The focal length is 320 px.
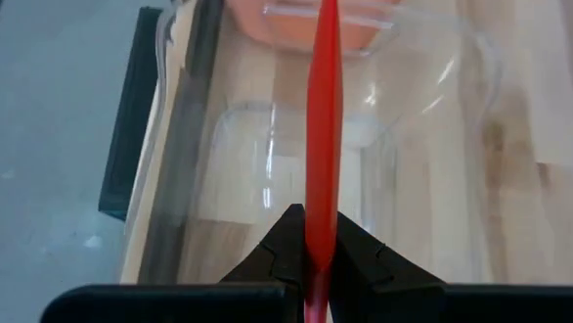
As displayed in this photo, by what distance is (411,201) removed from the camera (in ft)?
0.853

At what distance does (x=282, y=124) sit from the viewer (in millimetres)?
279

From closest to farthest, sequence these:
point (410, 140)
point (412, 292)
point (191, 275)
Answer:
point (412, 292) → point (191, 275) → point (410, 140)

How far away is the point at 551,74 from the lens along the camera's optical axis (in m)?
0.296

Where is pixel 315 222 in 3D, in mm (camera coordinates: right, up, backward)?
(7, -15, -76)

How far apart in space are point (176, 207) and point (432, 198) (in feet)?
0.680

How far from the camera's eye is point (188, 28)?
28.7 cm

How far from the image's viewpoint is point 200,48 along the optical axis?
0.289 meters

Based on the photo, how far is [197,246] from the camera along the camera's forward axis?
0.246 metres

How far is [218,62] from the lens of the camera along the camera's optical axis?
29.7 cm

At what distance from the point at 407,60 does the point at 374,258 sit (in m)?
0.278

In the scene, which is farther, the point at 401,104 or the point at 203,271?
the point at 401,104

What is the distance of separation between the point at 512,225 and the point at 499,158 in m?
0.057

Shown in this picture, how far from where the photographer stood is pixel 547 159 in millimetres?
272

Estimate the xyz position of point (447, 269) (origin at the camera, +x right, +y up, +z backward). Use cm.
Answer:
(12.5, -8.4, -24.4)

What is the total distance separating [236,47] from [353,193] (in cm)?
17.4

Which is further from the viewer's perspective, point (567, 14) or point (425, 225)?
point (567, 14)

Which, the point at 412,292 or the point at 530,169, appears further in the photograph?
the point at 530,169

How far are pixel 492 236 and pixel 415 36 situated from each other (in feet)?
0.638

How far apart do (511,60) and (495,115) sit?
6.4 centimetres

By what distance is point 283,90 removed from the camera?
0.289m

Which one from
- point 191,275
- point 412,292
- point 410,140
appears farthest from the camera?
point 410,140

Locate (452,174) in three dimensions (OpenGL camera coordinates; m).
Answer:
(0.140, -0.011, -0.267)
